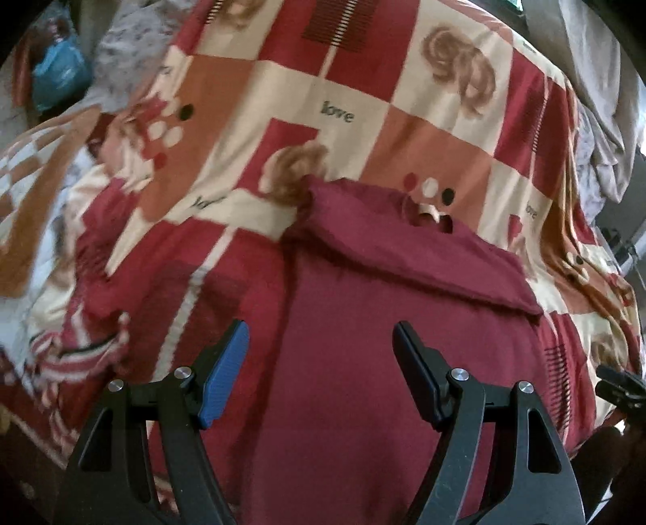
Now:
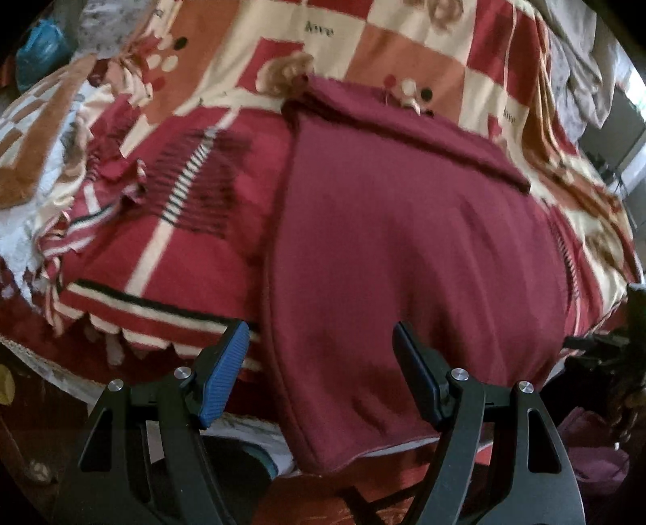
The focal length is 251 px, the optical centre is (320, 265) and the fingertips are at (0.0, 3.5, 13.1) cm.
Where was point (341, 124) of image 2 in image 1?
[345, 271]
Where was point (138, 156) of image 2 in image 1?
[127, 280]
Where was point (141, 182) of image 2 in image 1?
[123, 352]
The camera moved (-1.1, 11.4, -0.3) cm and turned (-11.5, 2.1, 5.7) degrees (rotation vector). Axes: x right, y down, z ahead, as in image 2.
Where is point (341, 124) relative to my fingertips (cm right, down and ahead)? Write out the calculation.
In image 1: (345, 271)
Lens distortion: too large to triangulate
Depth: about 25.5 cm
Right of the camera: about 2.5 cm
Down from the camera: about -16.2 cm
Offset = (right, down, depth) - fingertips = (2.5, -16.2, 25.5) - (0.0, 3.5, 13.1) = (2.5, -19.7, 12.4) cm
Would closing now pinch that exact spot? no
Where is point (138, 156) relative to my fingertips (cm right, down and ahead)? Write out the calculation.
In image 1: (127, 280)
Lens distortion: too large to triangulate
Depth: about 19.6 cm
Right of the camera: about -19.4 cm
Down from the camera: about -11.7 cm
Offset = (right, down, depth) - fingertips = (-19.4, -11.7, 19.6) - (0.0, 3.5, 13.1) = (-19.4, -15.2, 6.5) cm
Would closing now pinch that exact spot? no
